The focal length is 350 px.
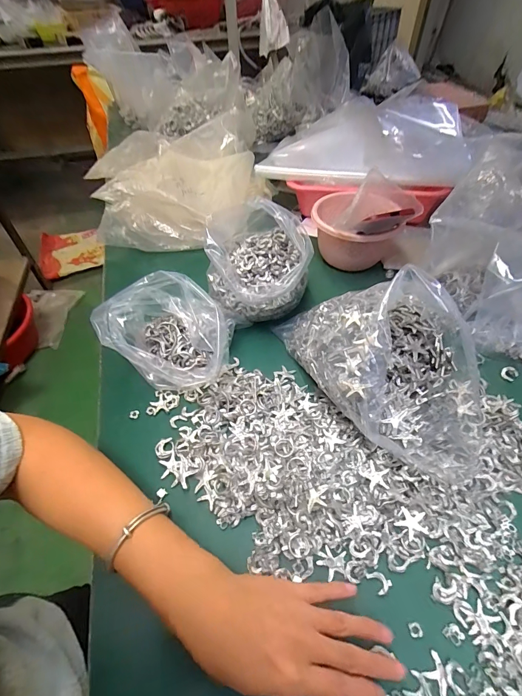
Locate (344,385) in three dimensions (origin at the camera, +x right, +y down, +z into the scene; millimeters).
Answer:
(84, 37, 351)

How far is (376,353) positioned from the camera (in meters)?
0.357

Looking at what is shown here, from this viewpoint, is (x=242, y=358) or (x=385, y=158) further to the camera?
(x=385, y=158)

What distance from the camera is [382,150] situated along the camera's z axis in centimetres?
65.5

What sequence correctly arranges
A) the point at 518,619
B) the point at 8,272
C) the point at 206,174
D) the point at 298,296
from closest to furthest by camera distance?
the point at 518,619 → the point at 298,296 → the point at 206,174 → the point at 8,272

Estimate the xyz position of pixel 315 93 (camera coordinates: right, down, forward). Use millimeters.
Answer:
(136, -632, 871)

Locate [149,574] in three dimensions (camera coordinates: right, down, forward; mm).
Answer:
(-83, 169, 262)

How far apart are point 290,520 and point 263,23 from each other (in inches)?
29.08

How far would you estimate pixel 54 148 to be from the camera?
225.2 centimetres

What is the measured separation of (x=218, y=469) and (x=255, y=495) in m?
0.051

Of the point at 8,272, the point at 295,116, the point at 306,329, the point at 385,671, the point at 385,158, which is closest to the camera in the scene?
the point at 385,671

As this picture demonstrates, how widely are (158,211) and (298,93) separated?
0.527 m

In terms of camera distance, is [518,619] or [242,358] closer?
[518,619]

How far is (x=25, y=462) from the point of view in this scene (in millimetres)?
282

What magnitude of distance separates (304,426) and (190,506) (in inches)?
5.79

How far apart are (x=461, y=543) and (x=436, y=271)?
357 mm

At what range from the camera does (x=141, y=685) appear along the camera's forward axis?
0.269m

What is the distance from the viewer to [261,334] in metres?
0.509

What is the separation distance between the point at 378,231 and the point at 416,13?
2427mm

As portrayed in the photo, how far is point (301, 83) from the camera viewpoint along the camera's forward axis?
0.844 meters

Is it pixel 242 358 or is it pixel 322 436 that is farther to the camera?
pixel 242 358

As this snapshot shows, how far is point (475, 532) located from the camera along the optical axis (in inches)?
13.03

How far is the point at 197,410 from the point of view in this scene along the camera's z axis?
0.422m
